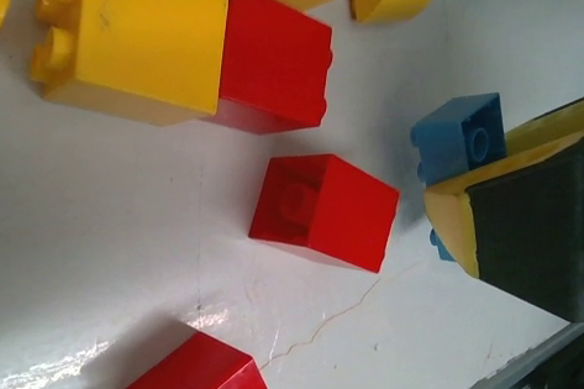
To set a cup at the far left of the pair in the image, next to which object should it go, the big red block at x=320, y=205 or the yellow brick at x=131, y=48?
The yellow brick.
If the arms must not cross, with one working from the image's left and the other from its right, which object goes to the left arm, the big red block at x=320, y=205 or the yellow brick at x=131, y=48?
The yellow brick.
